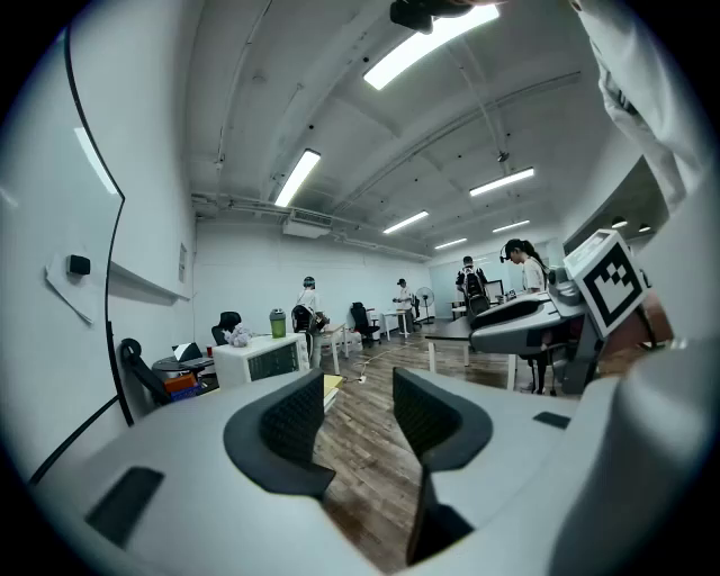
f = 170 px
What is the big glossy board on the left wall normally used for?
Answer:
Writing and drawing with markers
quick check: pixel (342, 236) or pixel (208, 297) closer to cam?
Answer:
Pixel (208, 297)
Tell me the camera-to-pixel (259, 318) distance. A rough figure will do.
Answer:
10 feet
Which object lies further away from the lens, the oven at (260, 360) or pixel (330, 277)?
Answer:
Pixel (330, 277)
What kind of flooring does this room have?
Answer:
Brown wood-look planks
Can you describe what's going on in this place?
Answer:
This is a wide fisheye view of a large white room with long ceiling lights, desks and office chairs. Several people are standing around the room, some wearing gear on their heads or backs. Two dark gripper jaws are in the foreground, and a device with a black-and-white square marker is on the right.
